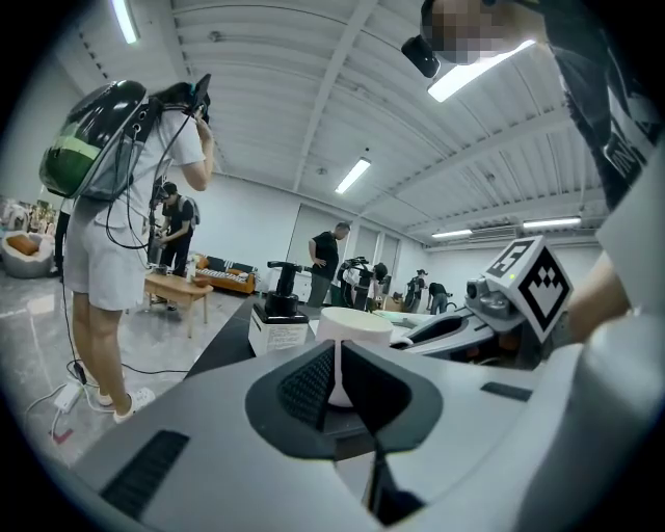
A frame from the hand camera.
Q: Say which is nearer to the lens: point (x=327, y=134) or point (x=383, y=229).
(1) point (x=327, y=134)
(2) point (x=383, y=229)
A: (1) point (x=327, y=134)
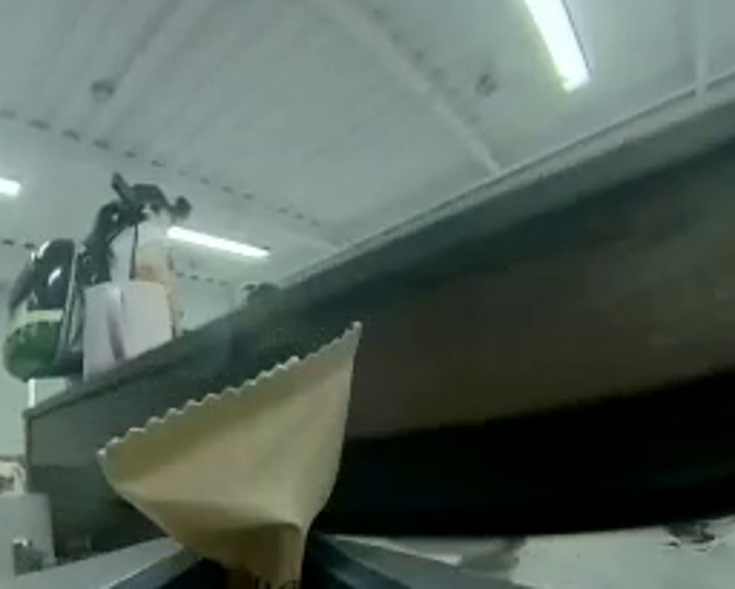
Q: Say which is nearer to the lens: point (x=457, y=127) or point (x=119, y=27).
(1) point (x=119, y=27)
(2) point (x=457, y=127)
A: (1) point (x=119, y=27)
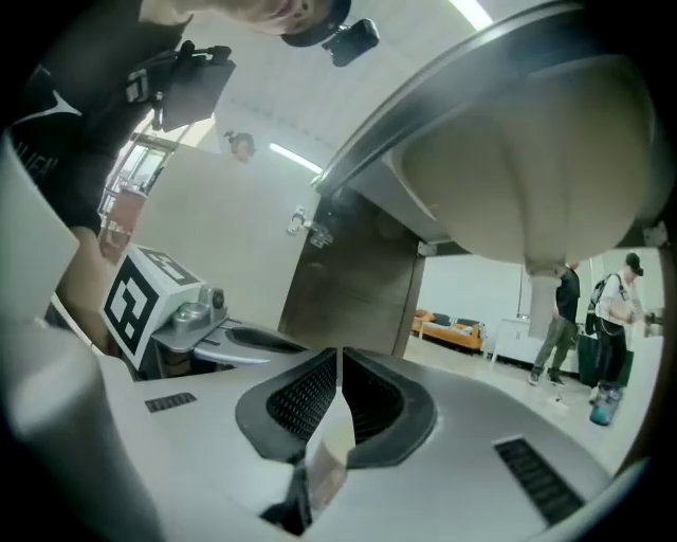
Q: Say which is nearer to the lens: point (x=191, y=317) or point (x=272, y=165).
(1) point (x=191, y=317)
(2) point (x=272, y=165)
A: (1) point (x=191, y=317)
